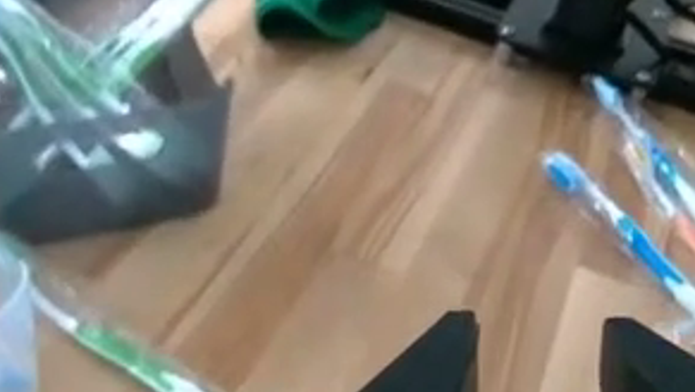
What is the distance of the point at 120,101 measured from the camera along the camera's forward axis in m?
0.452

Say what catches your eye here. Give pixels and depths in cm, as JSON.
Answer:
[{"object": "green toothbrush", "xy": [154, 376], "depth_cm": 36.2}]

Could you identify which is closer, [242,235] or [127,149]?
[127,149]

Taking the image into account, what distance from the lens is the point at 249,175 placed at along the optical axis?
0.474m

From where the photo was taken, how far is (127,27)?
47.3cm

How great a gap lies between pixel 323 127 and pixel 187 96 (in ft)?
0.290

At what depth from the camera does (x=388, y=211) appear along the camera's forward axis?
0.461 meters

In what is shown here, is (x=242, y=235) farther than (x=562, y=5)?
No

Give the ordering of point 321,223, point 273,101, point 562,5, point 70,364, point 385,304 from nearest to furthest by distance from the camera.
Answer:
1. point 70,364
2. point 385,304
3. point 321,223
4. point 273,101
5. point 562,5

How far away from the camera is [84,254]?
16.46 inches

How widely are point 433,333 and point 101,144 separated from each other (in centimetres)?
32.3

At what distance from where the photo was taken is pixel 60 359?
371 mm

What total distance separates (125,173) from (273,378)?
128 mm

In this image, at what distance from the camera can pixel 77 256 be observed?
418mm

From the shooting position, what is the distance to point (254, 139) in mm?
498

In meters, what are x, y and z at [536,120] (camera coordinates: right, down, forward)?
(0.135, -0.054, 0.542)

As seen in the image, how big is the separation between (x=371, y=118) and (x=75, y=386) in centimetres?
25.2

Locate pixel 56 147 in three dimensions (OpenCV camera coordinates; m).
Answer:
(-0.132, -0.022, 0.380)
